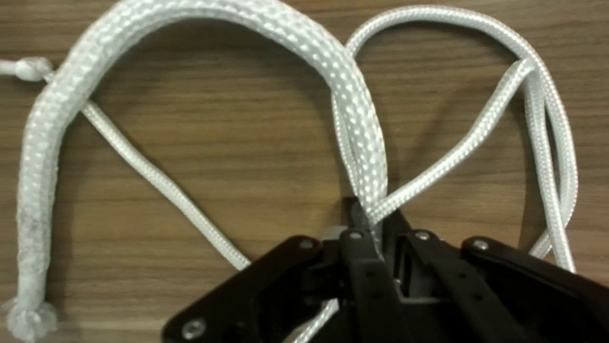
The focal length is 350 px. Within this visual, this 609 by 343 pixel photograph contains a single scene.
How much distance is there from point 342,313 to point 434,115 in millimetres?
103

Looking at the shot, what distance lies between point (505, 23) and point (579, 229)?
10.8 centimetres

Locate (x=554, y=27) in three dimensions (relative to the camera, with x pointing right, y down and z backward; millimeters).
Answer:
(104, -61, -145)

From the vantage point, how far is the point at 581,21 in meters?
0.145

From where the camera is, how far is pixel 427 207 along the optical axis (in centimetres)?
17.0

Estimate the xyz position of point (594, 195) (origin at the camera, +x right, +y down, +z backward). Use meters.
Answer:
(0.138, 0.011, -0.167)

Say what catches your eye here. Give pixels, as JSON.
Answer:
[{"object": "white ropes", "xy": [351, 95]}]

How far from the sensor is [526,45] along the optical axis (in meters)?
0.144

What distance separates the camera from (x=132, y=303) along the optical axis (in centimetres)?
18.7

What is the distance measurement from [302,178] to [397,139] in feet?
0.156

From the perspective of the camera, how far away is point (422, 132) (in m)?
0.159

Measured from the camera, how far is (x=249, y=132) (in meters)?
0.161

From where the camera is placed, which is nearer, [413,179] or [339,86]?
[339,86]

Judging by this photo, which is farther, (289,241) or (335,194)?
(335,194)

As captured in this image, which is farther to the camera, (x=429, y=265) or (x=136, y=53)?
(x=136, y=53)

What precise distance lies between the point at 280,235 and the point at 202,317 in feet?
0.293

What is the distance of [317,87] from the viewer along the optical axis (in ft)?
0.507

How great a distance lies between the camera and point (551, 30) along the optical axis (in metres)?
0.146
